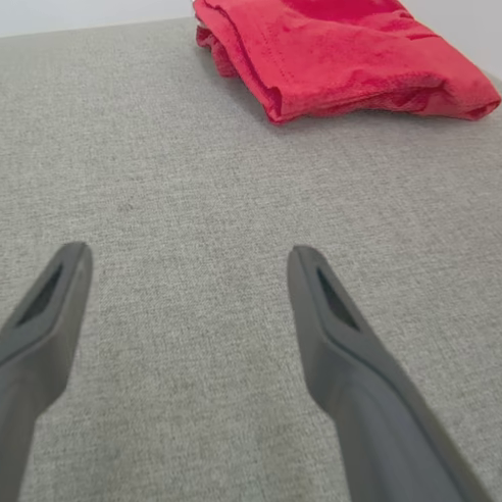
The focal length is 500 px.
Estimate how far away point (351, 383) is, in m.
0.078
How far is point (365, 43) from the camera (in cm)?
27.9
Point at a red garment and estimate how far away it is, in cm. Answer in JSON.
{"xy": [325, 46], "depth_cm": 28.0}
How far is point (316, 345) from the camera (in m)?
0.086
